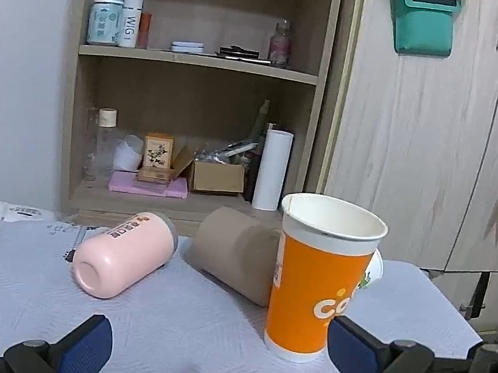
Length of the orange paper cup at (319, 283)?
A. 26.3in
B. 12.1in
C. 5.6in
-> C
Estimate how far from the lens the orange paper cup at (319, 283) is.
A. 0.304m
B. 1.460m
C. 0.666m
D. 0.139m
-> A
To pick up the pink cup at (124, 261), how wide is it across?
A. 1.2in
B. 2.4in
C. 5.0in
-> B
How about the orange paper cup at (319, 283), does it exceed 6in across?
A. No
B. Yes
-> A
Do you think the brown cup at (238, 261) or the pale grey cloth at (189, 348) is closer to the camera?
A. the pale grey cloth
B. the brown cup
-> A
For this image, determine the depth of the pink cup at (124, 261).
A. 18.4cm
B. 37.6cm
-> B
